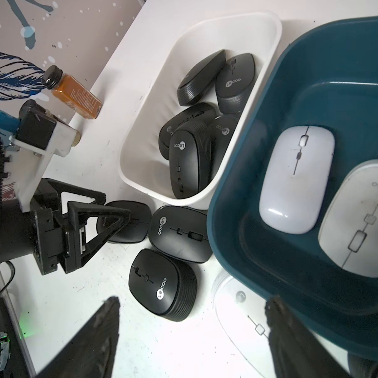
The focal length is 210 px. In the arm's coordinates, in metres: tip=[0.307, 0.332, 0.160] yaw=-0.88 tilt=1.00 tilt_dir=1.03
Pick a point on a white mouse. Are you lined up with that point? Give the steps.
White mouse: at (239, 314)
Where the gripper would land, going straight down: (254, 302)
Gap right in the image ≈ -0.014 m
Gap up in the image ≈ -0.009 m
Image right, in the arm's axes = (cos(yaw), sin(yaw)) = (cos(-0.88), sin(-0.88)) = (0.637, -0.771)
Image up, in the arm's axes = (-sin(yaw), cos(yaw)) = (0.771, 0.637)
Move = gap right × image right + gap up × image up = -0.014 × (0.637, -0.771) + (-0.009) × (0.771, 0.637) = (-0.016, 0.005) m
Goal = tip + move = (0.307, 0.332) + (-0.016, 0.005) = (0.291, 0.337) m
Length of the move = √((-0.016)² + 0.005²) = 0.017 m
Lined up (within 0.02 m)? 0.017 < 0.02, so yes
